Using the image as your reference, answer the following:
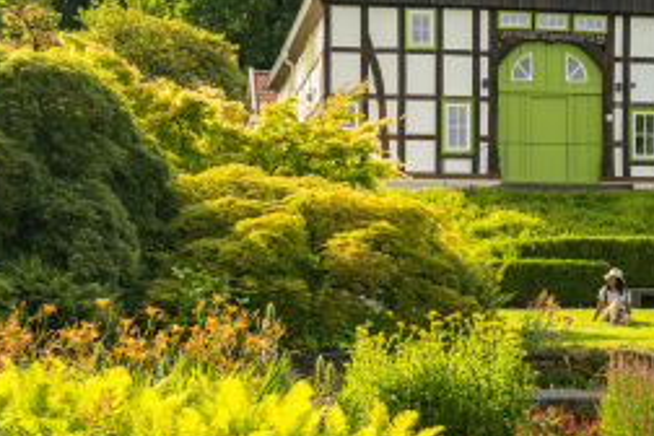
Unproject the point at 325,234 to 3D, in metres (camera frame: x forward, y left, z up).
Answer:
(11.59, 0.01, -0.13)

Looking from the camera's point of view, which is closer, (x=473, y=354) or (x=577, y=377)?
(x=473, y=354)

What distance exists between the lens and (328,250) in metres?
11.3

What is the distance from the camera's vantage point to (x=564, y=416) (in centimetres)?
891

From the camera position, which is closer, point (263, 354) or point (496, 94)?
point (263, 354)

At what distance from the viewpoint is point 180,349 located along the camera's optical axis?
9.50m

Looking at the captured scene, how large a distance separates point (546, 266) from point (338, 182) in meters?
6.10

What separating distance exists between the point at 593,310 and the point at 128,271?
9.08 m

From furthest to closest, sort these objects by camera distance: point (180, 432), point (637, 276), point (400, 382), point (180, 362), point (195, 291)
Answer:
1. point (637, 276)
2. point (195, 291)
3. point (400, 382)
4. point (180, 362)
5. point (180, 432)

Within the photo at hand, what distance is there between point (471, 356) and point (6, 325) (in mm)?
2747

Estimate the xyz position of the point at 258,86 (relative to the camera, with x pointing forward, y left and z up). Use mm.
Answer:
(39132, 1833, 3493)

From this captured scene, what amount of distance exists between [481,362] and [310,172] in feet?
18.5

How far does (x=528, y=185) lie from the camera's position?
2674cm

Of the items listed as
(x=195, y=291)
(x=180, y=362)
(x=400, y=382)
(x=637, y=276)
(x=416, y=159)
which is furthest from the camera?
(x=416, y=159)

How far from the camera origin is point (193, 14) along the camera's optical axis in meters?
39.3

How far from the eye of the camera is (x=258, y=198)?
11878mm

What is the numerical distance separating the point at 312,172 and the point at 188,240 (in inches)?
122

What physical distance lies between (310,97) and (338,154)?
52.7 ft

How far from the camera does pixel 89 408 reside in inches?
220

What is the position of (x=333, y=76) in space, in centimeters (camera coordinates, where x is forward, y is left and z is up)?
(2729, -12, 263)

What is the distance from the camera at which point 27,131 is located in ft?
35.1

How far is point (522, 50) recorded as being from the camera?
2819cm

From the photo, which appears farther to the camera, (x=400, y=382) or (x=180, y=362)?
(x=400, y=382)
